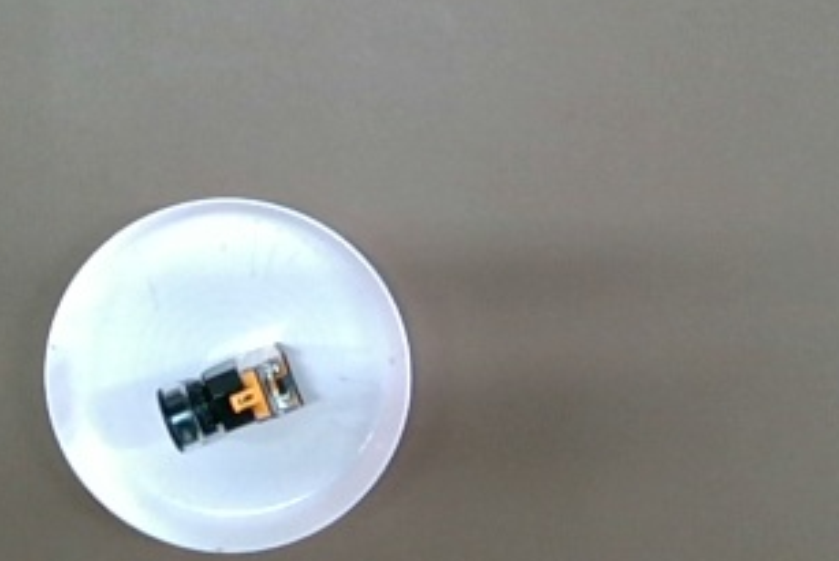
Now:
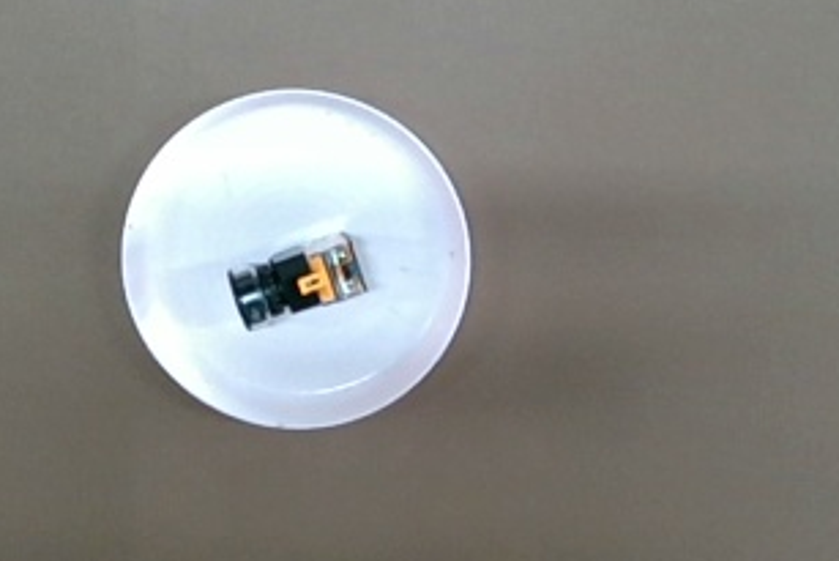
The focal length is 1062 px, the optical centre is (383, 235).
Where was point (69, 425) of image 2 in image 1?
out of view
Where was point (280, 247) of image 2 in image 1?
[211, 362]
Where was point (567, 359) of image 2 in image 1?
[517, 464]
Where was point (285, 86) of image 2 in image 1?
[210, 195]
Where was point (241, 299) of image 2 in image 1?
[171, 419]
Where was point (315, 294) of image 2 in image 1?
[249, 411]
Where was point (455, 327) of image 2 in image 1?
[399, 434]
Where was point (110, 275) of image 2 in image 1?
[34, 398]
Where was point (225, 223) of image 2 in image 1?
[153, 338]
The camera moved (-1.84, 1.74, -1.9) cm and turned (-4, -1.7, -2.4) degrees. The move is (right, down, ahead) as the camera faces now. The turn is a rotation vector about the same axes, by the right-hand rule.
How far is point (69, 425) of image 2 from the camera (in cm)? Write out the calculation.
Match in image 1: out of view, so can't triangulate
Depth by eye ≈ 59.8 cm
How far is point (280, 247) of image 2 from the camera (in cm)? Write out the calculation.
Match in image 1: (211, 362)
Lens distortion: small
With the camera's turn undone = (211, 362) rotated by (4, 1.7, 2.4) degrees = (241, 280)
Parallax in x = 241 - 280 = -39 px
Pixels from centre = 241 - 383 = -142 px
Depth = (focal length · move right - pixels from centre · move ahead) / parallax = (1062 · (-1.84) - (-142) · (-1.9)) / (-39) = (-1954.08 - 269.8) / (-39) = -2223.88 / (-39) = 57.0 cm
